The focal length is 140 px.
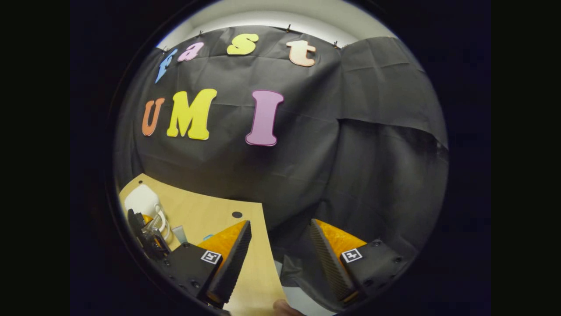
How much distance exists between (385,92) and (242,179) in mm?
962

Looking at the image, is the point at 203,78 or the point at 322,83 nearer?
the point at 203,78

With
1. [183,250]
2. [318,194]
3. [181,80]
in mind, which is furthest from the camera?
[318,194]

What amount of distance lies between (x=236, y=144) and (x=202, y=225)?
49.1cm

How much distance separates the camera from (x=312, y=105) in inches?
29.50

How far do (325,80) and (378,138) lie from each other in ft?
1.715

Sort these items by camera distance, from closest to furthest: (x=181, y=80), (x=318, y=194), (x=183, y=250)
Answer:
(x=183, y=250) → (x=181, y=80) → (x=318, y=194)

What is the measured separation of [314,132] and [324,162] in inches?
8.78

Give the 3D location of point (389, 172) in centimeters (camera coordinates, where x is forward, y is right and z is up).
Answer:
(55.0, 53.1, -0.9)

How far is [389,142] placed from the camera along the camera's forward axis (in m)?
0.540

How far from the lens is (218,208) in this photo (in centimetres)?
71.8

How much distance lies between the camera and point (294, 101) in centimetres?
70.8

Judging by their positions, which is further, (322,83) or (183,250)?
(322,83)

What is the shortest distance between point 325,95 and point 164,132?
992 millimetres

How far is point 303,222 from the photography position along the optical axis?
100.5 cm

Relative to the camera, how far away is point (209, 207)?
2.295 feet

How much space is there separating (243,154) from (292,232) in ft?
2.481

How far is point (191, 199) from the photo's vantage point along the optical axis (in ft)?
2.325

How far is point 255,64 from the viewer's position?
0.582m

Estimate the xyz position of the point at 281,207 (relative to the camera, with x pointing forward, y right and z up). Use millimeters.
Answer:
(906, 13, -269)

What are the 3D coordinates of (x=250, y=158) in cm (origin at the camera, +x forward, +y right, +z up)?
(75.7, -15.6, 7.9)

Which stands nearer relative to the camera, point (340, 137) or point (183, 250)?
point (183, 250)

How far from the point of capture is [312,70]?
653 millimetres
